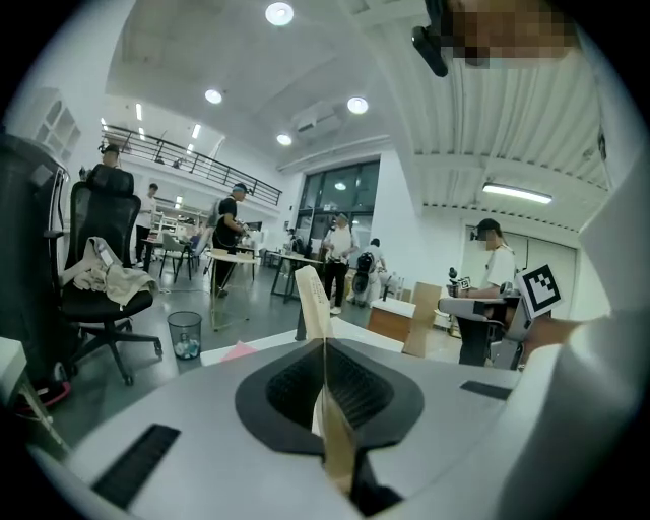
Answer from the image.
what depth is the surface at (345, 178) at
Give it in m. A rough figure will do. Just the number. 5.1
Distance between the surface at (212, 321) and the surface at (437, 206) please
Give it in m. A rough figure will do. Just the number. 4.7
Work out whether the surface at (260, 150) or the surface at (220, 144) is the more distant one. surface at (260, 150)
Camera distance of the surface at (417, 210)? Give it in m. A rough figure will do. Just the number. 3.2
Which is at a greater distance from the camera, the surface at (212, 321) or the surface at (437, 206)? surface at (437, 206)
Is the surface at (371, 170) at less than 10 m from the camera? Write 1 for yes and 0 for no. 1
